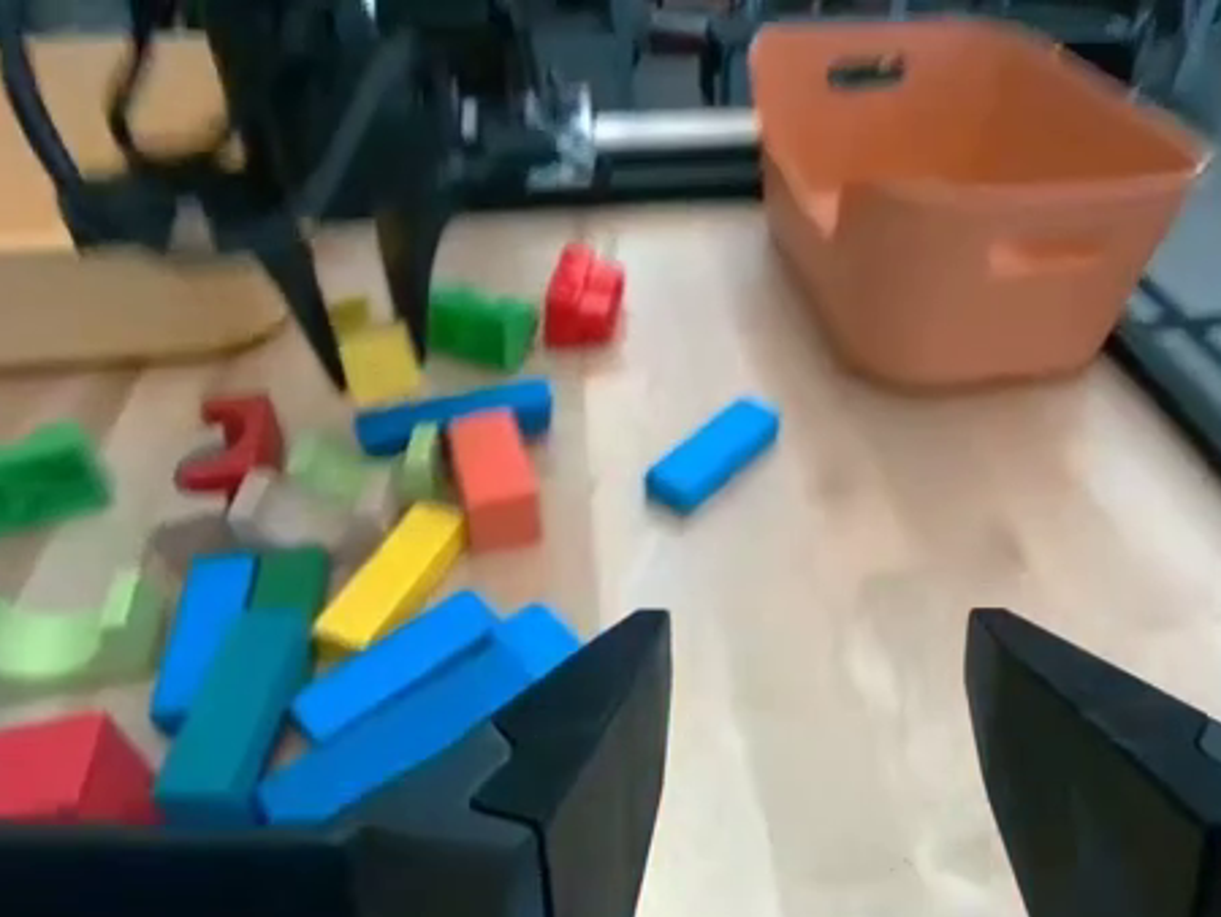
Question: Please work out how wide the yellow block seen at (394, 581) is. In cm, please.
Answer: 3 cm

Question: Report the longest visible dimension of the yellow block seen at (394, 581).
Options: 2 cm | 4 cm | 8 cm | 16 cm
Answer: 8 cm

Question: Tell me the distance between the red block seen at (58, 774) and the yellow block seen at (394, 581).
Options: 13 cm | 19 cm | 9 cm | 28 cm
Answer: 13 cm

